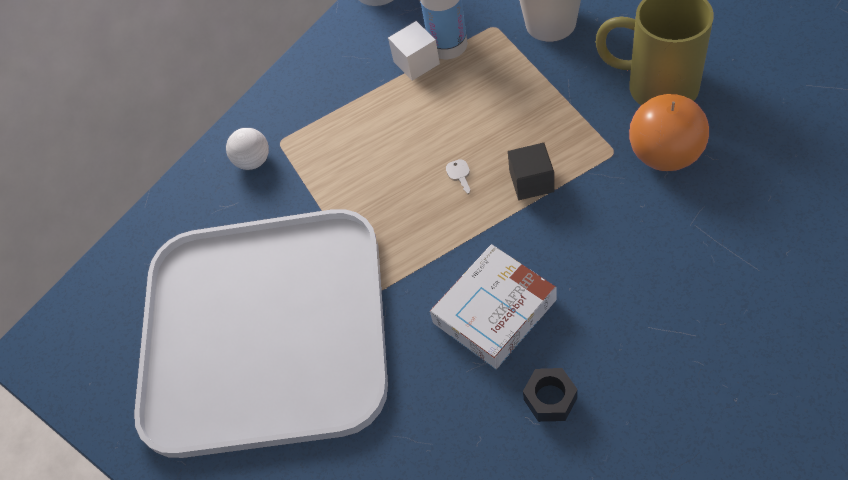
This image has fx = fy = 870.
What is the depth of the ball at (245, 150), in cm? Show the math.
Actual size: about 4.1 cm
Edge pixels: (233, 163), (262, 134)
Size in pixels = sqrt((262 - 233)^2 + (163 - 134)^2) = 41 px
Depth = focal length * actual size / size in pixels = 870 * 4.1 / 41 = 87.0 cm
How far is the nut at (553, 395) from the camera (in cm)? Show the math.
Actual size: about 4.3 cm
Edge pixels: (523, 395), (576, 395)
Size in pixels = 576 - 523 = 53 px
Depth = focal length * actual size / size in pixels = 870 * 4.3 / 53 = 70.6 cm
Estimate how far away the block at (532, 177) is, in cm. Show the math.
Actual size: about 4.6 cm
Edge pixels: (526, 147), (537, 195)
Size in pixels = sqrt((537 - 526)^2 + (195 - 147)^2) = 49 px
Depth = focal length * actual size / size in pixels = 870 * 4.6 / 49 = 81.7 cm
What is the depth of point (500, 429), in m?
0.719
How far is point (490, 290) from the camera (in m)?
0.759
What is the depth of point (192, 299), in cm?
82.2
